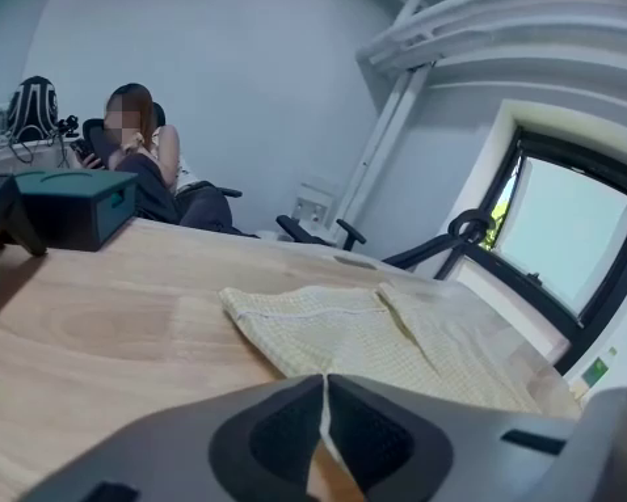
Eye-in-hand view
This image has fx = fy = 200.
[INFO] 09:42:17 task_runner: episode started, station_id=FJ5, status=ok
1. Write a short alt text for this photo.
A robot gripper faces a pale checked cloth on a wooden table, with a person sitting in the background.
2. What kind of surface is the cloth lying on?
A light wooden tabletop
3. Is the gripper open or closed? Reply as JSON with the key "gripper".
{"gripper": "closed"}
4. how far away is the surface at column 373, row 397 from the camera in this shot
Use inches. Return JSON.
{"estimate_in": 2.8}
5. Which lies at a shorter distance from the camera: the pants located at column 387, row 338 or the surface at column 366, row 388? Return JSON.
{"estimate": "surface at column 366, row 388"}
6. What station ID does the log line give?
The station ID is FJ5.
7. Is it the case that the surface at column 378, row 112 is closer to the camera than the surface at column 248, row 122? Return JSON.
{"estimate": false}
